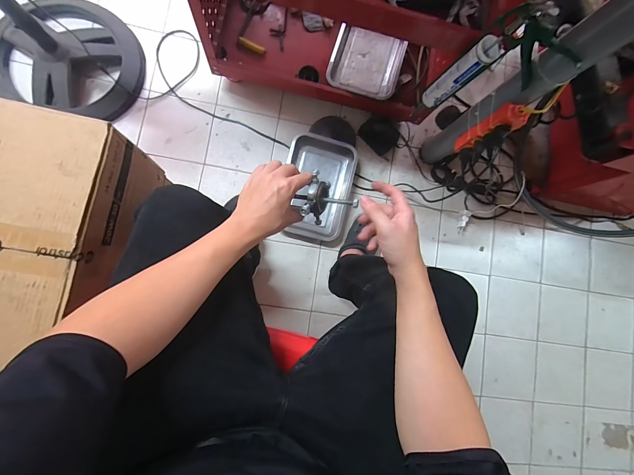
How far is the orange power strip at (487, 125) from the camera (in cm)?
70.5
